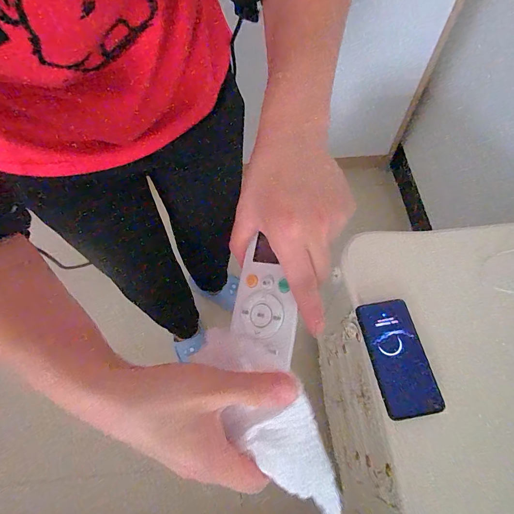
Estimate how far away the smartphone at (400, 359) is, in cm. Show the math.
Opposite edges: (380, 302), (418, 417)
True size across the view ≈ 16.0 cm
Size in pixels = √((418 − 380)² + (417 − 302)²) = 121 px
Focal length ≈ 330 px
Distance = focal length × true size ÷ size in pixels = 330 × 16.0 ÷ 121 = 43.6 cm
